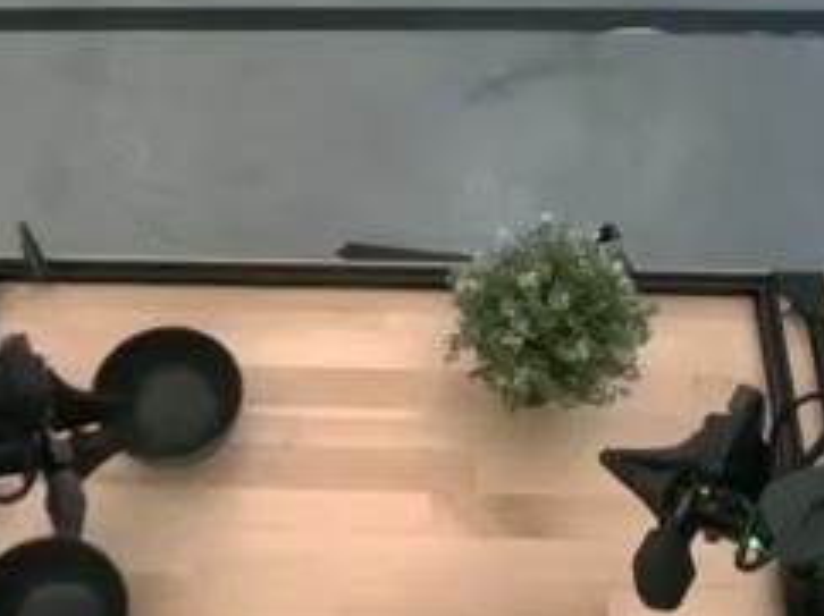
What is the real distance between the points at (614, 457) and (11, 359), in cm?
47.2
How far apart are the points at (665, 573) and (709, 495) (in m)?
0.065
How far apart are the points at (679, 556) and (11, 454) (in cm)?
50.9
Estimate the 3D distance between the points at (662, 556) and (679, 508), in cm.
5.9
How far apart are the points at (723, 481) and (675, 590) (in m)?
0.094
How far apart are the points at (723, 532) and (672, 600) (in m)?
0.063
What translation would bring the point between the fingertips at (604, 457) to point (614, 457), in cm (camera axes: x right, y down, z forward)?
0.6, 0.0, -0.8
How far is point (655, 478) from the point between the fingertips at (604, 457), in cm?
5.3
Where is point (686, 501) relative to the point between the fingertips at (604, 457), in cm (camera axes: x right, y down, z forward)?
4.9, 3.3, -5.6
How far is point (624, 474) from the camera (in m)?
0.850
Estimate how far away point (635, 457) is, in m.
0.852
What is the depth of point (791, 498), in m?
0.699
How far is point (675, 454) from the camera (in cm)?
83.2
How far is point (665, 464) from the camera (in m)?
0.839
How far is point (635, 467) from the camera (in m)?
0.845
